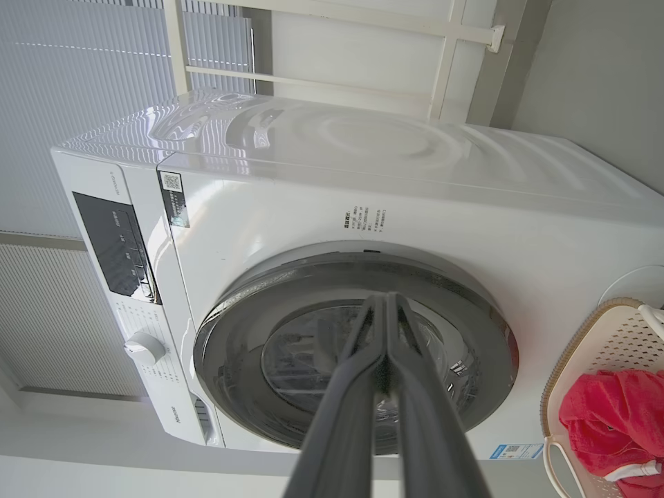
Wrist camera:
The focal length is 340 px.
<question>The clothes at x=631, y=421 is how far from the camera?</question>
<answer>About 13.3 in from the camera.</answer>
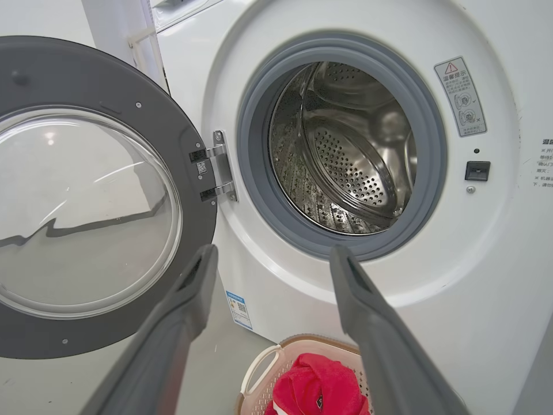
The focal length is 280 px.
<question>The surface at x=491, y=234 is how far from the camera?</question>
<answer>About 12.8 in from the camera.</answer>
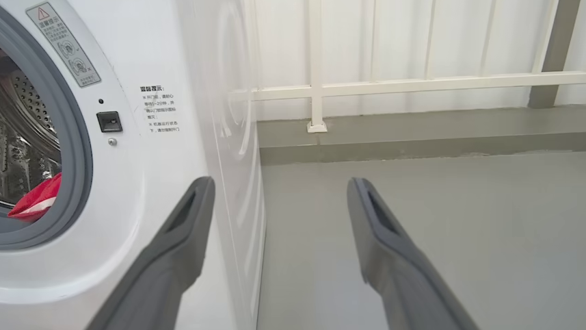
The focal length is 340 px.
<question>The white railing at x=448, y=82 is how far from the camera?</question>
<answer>About 44.6 in from the camera.</answer>
